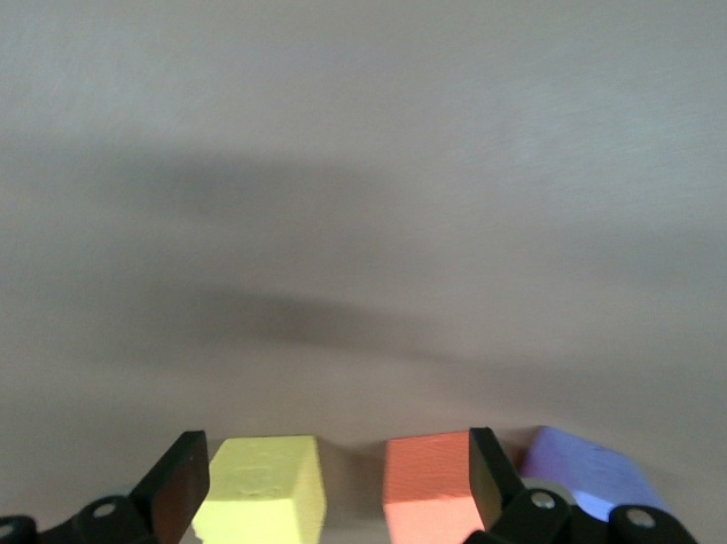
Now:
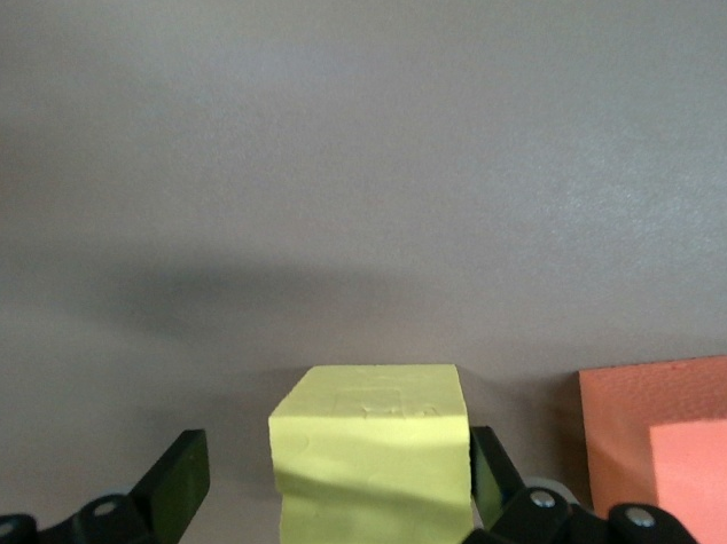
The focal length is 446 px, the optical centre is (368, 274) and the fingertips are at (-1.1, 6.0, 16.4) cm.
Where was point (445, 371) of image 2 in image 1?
[302, 447]
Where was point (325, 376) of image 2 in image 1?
[229, 453]
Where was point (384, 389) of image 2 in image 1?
[258, 469]
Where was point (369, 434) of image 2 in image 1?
[240, 509]
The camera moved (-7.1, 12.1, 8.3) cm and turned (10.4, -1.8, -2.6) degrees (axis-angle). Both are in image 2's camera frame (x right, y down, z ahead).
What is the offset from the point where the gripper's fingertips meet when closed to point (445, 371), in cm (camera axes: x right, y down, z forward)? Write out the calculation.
In image 1: (302, 447)
Lens distortion: small
Without the rotation = (302, 447) rotated by (-10.4, 1.8, 2.6) degrees = (300, 544)
Shift in y = 544 − 371 = 173 px
Pixels from centre = 544 − 274 = 270 px
Depth = (focal length × move down − pixels from centre × move ahead) / shift = (446 × 12.1 − 270 × 8.3) / 173 = (5396.6 − 2241) / 173 = 3155.6 / 173 = 18.2 cm
Right of the camera = (x − centre x) × depth / focal length = (445 − 368) × 18.2 / 446 = 3.1 cm
Down from the camera = (y − centre y) × depth / focal length = (371 − 274) × 18.2 / 446 = 4.0 cm
From the fingertips = (right, down, depth) − fingertips = (3.1, 4.0, 18.2) − (-1.1, 6.0, 16.4) = (4.2, -2.0, 1.8) cm
Is that point where the fingertips would close? no
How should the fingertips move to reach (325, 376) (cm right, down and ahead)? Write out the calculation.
In image 1: (229, 453)
Lens distortion: small
Without the rotation = (229, 453) rotated by (-10.4, 1.8, 2.6) degrees = (221, 546)
Shift in y = 546 − 376 = 170 px
Pixels from centre = 546 − 274 = 272 px
Depth = (focal length × move down − pixels from centre × move ahead) / shift = (446 × 12.1 − 272 × 8.3) / 170 = (5396.6 − 2257.6) / 170 = 3139 / 170 = 18.5 cm
Right of the camera = (x − centre x) × depth / focal length = (325 − 368) × 18.5 / 446 = -1.8 cm
Down from the camera = (y − centre y) × depth / focal length = (376 − 274) × 18.5 / 446 = 4.2 cm
From the fingertips = (right, down, depth) − fingertips = (-1.8, 4.2, 18.5) − (-1.1, 6.0, 16.4) = (-0.7, -1.8, 2.1) cm
Is that point where the fingertips would close? no
